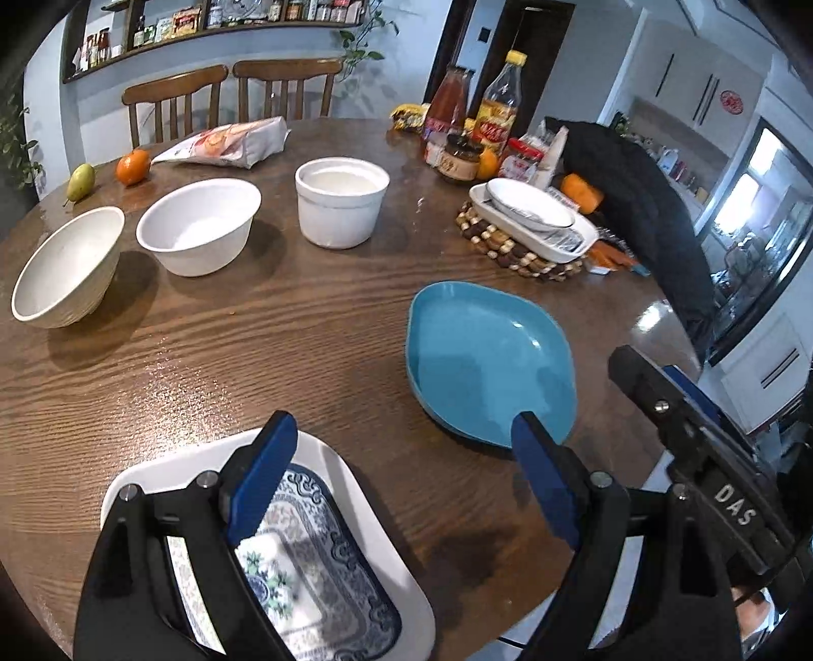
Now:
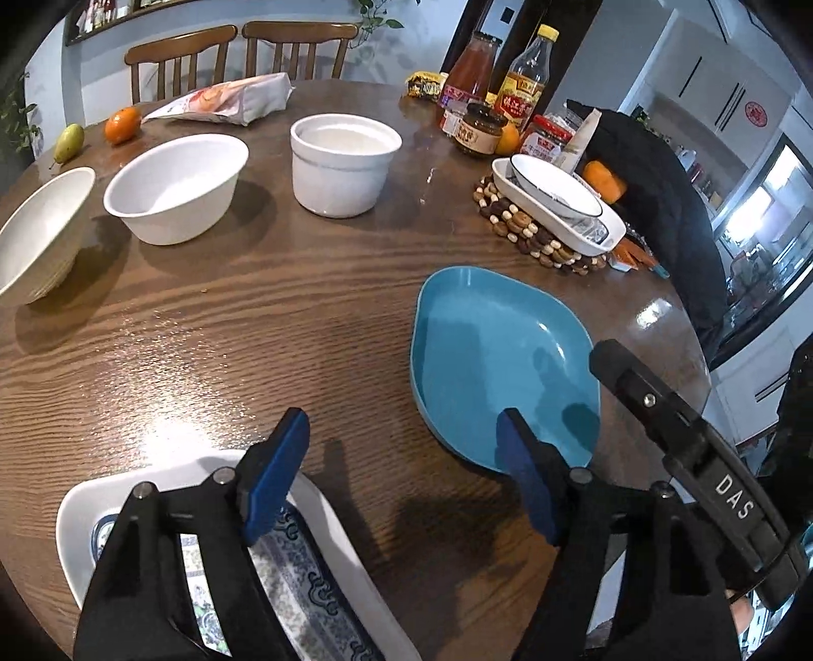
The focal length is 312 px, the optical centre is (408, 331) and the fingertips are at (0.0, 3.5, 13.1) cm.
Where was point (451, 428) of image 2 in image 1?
[445, 412]
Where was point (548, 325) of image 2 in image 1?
[526, 326]
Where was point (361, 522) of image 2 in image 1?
[375, 491]
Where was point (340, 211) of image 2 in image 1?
[341, 244]
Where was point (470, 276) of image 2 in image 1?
[453, 290]
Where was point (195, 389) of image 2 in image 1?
[230, 391]
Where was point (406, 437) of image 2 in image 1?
[408, 420]
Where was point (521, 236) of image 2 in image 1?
[499, 252]
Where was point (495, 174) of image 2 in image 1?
[473, 200]
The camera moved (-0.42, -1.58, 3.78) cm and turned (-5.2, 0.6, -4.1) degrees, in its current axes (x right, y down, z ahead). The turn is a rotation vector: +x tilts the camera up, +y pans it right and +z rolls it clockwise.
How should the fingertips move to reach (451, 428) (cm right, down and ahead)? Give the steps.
Match in image 1: (445, 412)
Lens distortion: small
Without the rotation = (445, 412) rotated by (5.2, -0.6, 4.1) degrees = (436, 385)
Parallax in y = 385 − 428 = -43 px
Pixels from centre = 385 − 331 = 54 px
Depth = (focal length × move down − pixels from centre × move ahead) / parallax = (312 × (-1.58) − 54 × 3.78) / (-43) = (-492.96 − 204.12) / (-43) = -697.08 / (-43) = 16.2 cm
Right of the camera ≈ 2.3 cm
Down from the camera ≈ 5.2 cm
From the fingertips = (right, down, depth) − fingertips = (2.3, 5.2, 16.2) − (0.0, 3.5, 13.1) = (2.3, 1.7, 3.1) cm
Between the fingers? no
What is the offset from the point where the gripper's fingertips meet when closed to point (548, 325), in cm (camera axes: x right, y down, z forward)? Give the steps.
Match in image 1: (526, 326)
Lens distortion: too large to triangulate
Depth by eye ≈ 20.4 cm
Right of the camera ≈ 9.9 cm
Down from the camera ≈ -0.5 cm
From the fingertips = (right, down, depth) − fingertips = (9.9, -0.5, 20.4) − (0.0, 3.5, 13.1) = (9.9, -4.0, 7.3) cm
Between the fingers? no
